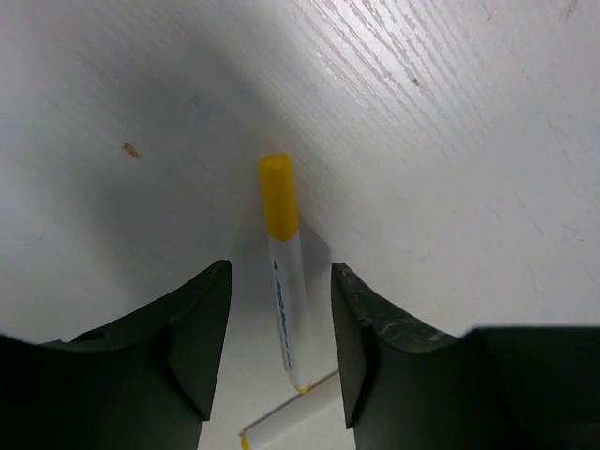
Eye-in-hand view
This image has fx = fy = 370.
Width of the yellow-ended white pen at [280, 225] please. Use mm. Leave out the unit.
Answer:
13
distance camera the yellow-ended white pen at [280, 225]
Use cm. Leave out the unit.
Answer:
13.9
